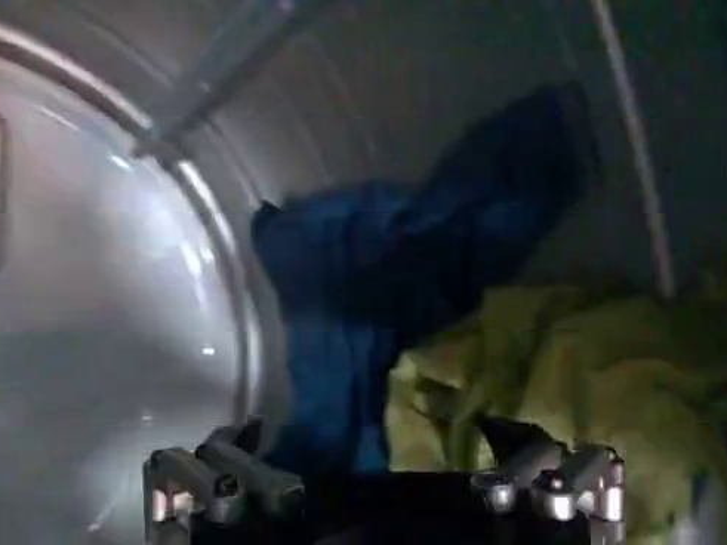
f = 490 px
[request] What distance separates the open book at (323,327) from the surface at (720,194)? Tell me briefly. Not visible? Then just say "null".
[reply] null
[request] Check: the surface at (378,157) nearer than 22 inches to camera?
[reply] yes
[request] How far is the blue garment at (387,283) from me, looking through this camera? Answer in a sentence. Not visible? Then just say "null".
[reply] The camera's distance to the blue garment at (387,283) comes out to 12 inches.
